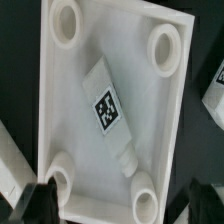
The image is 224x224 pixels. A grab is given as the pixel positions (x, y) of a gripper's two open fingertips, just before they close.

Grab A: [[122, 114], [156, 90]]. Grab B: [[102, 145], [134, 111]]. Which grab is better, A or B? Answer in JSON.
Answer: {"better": "B", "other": "finger_hits_object"}

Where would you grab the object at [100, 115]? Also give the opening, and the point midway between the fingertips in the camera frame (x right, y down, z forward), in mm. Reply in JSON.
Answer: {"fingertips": [[97, 134], [130, 97]], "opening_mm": 52, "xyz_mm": [0, 5, 205]}

